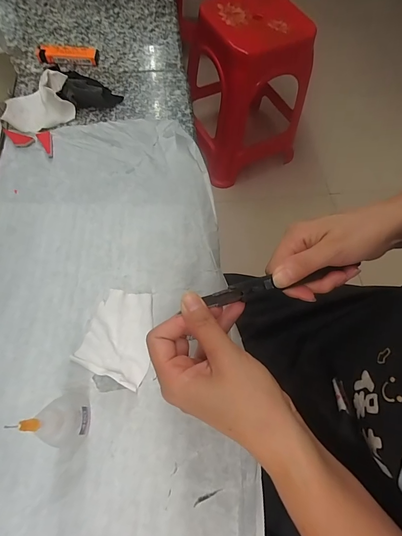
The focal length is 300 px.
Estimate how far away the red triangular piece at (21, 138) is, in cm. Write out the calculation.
Opposite edges: (3, 132), (34, 142)
Actual size ~ 3.7 cm
Size in pixels = sqrt((34 - 3)**2 + (142 - 132)**2) = 33 px
Distance from the camera = focal length * actual size / size in pixels = 300 * 3.7 / 33 = 33.6 cm
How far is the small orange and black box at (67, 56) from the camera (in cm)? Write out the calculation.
Opposite edges: (36, 54), (98, 56)
Actual size ~ 8.6 cm
Size in pixels = sqrt((98 - 36)**2 + (56 - 54)**2) = 62 px
Distance from the camera = focal length * actual size / size in pixels = 300 * 8.6 / 62 = 41.6 cm
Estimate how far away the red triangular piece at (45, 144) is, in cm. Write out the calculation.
Opposite edges: (41, 131), (52, 157)
Actual size ~ 3.2 cm
Size in pixels = sqrt((52 - 41)**2 + (157 - 131)**2) = 28 px
Distance from the camera = focal length * actual size / size in pixels = 300 * 3.2 / 28 = 34.3 cm
